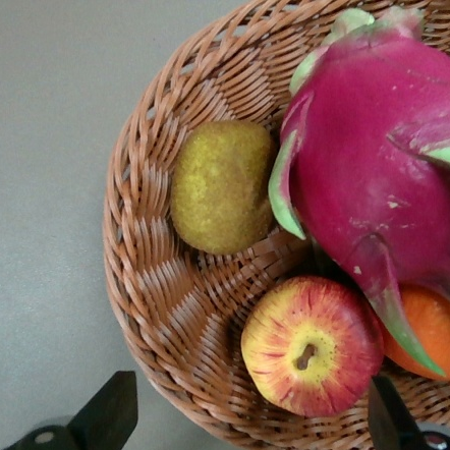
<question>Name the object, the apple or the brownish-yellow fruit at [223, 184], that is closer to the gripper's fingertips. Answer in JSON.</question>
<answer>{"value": "apple"}</answer>
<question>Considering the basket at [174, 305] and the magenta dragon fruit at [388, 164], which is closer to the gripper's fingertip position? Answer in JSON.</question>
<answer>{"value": "basket"}</answer>
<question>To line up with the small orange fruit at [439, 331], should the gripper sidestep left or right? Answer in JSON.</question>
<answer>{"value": "right"}</answer>
